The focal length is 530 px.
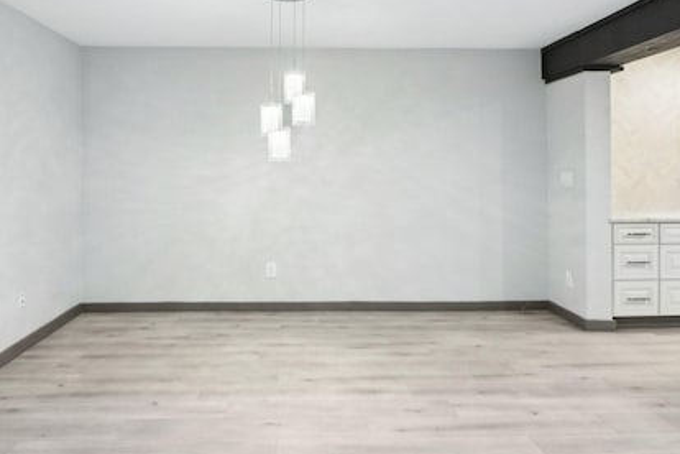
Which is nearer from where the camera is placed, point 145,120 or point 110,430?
point 110,430

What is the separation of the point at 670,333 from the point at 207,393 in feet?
12.3

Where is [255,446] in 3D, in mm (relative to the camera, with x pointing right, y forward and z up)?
(-412, 2627, -1048)

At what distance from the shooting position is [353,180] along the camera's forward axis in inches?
196

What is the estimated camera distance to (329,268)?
5044 millimetres

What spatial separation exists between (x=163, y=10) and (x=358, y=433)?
3.02 metres

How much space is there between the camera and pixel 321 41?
15.0ft

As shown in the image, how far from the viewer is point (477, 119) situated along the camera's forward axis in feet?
16.5

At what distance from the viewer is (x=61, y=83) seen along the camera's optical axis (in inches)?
171

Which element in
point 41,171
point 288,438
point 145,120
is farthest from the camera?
point 145,120

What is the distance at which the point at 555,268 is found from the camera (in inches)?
198

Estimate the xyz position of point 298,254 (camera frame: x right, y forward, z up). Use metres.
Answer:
(-0.40, 5.01, -0.25)

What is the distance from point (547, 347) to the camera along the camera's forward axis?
13.6 feet

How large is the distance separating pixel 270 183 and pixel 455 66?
2.07m

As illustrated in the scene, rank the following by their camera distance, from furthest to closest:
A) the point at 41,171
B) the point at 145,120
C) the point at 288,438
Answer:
the point at 145,120 > the point at 41,171 > the point at 288,438

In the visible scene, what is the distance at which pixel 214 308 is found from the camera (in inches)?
196

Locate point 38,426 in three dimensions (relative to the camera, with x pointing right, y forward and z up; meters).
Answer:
(-1.57, 2.78, -1.03)

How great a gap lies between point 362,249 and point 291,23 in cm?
214

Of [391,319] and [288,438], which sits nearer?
[288,438]

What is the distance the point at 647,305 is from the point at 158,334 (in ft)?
13.3

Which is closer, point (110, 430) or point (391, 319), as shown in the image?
point (110, 430)

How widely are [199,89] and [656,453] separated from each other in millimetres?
4230

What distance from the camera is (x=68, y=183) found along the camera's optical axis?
14.8 ft
